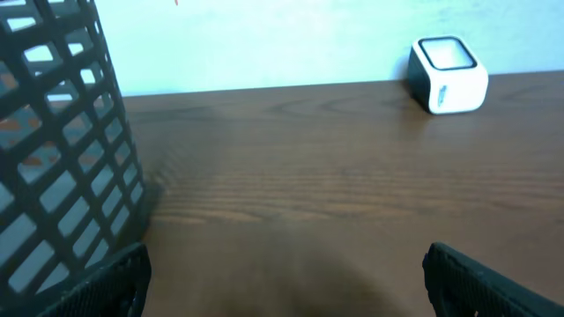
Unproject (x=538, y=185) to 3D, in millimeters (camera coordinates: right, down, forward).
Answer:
(281, 29, 313)

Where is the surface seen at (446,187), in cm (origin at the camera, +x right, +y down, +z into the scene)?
(18.2, 3.3, 31.9)

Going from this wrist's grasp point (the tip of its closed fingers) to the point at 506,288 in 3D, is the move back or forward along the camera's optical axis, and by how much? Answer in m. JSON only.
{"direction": "back", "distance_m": 0.030}

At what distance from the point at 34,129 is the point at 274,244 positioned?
0.20 metres

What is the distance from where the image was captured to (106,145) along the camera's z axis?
221 mm

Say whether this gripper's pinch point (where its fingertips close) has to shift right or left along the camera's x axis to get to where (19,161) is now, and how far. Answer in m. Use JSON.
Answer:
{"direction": "left", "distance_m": 0.137}

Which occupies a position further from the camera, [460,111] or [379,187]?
[460,111]

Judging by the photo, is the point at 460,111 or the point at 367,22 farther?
the point at 367,22

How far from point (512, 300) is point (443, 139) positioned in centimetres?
38.0

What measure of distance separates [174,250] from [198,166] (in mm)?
131

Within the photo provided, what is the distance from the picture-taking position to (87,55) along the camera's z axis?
194 millimetres

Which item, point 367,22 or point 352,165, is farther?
point 367,22

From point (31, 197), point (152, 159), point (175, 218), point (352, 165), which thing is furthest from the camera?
point (152, 159)

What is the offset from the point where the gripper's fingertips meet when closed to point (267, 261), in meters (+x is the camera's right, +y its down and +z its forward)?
(-0.014, 0.060, 0.163)

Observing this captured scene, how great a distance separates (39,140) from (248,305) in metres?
0.18

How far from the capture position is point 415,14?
0.49m

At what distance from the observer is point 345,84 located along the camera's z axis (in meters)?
0.56

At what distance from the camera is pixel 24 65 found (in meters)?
0.15

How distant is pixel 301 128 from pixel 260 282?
0.26m

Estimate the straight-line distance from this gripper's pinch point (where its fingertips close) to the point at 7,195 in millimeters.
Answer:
146

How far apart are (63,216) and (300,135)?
306 millimetres

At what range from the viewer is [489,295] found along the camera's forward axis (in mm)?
64

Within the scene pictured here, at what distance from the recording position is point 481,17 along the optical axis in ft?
1.62

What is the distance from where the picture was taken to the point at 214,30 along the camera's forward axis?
505mm

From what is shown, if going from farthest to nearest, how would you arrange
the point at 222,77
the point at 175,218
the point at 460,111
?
the point at 222,77
the point at 460,111
the point at 175,218

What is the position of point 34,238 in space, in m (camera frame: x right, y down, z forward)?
(-0.139, 0.044, 0.158)

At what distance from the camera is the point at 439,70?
1.379ft
